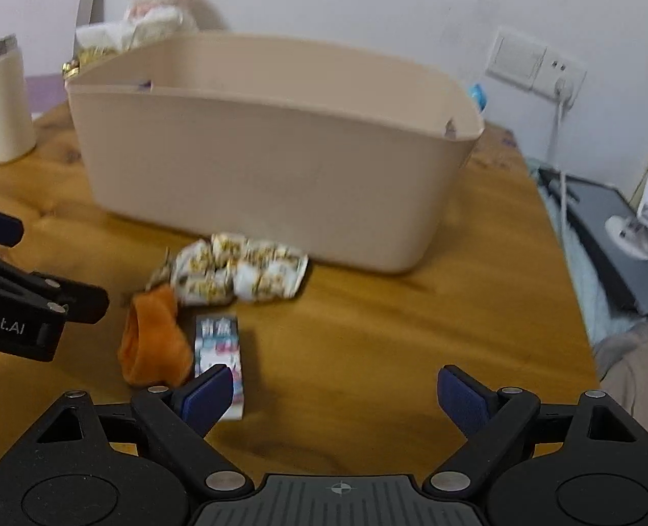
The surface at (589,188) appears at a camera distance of 559 mm.
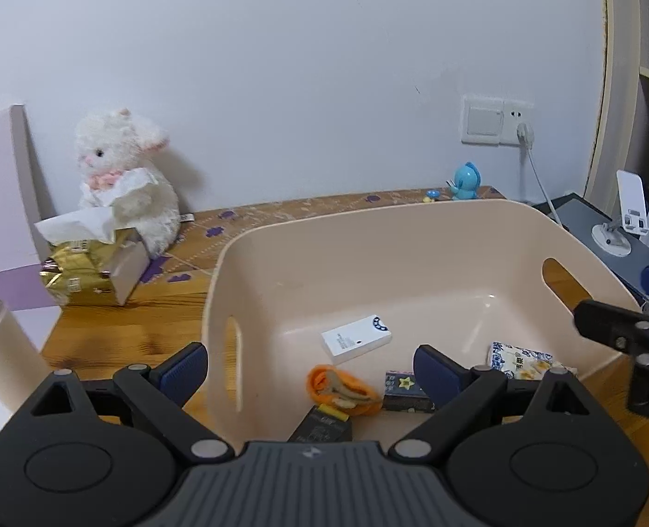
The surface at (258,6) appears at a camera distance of 404 mm.
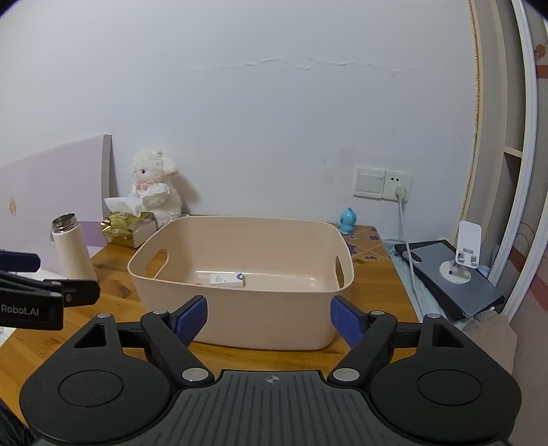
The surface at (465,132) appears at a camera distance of 565 mm.
